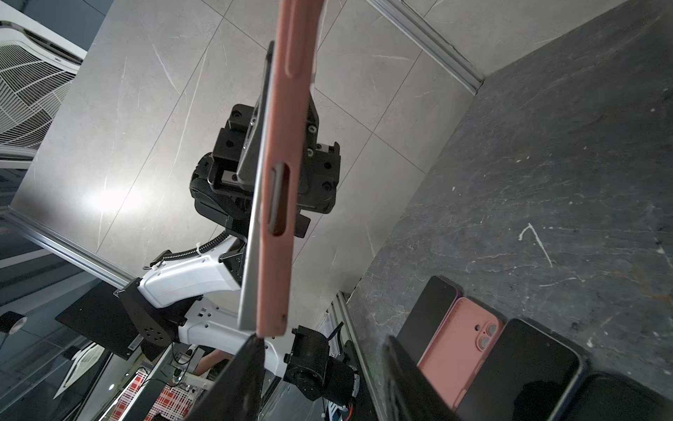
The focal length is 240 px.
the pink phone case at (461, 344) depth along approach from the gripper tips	138 millimeters
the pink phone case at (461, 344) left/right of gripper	right
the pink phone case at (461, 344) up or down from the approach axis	down
